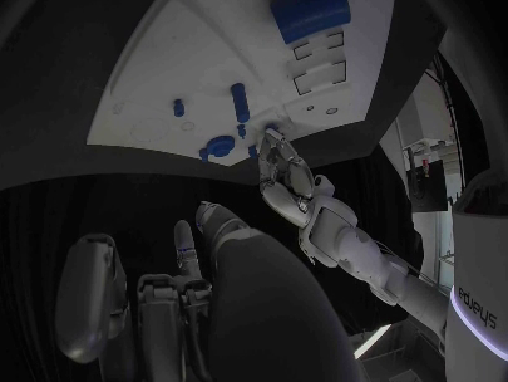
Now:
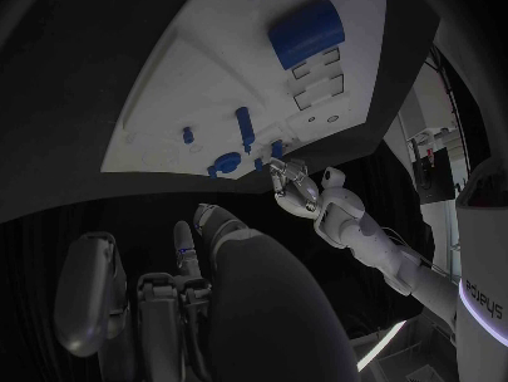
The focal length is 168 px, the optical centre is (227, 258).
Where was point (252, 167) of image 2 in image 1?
[246, 155]
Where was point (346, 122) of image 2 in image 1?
[345, 117]
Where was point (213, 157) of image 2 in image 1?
[206, 139]
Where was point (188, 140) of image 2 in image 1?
[179, 113]
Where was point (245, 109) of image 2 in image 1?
[241, 86]
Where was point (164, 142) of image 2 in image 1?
[155, 116]
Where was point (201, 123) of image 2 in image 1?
[194, 97]
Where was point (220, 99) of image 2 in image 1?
[215, 72]
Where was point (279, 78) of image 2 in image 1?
[279, 57]
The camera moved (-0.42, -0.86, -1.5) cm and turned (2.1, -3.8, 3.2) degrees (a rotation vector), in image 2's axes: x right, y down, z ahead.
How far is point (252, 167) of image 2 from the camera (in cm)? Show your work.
In image 1: (246, 155)
Lens distortion: too large to triangulate
Estimated depth ≈ 44.4 cm
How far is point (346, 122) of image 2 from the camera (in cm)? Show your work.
In image 1: (345, 117)
Lens distortion: too large to triangulate
Estimated depth ≈ 25.2 cm
